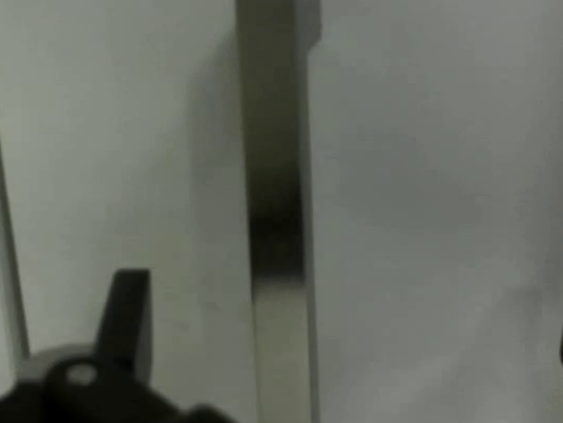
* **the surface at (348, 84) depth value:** 7.3 inches
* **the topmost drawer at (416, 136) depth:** 7.3 inches
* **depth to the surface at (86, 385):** 4.3 inches
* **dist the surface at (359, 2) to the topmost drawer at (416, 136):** 1.3 inches
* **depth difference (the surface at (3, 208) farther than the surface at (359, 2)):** 1.5 inches
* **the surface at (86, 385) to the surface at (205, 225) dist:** 3.8 inches
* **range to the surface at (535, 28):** 6.8 inches
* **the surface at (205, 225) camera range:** 8.0 inches
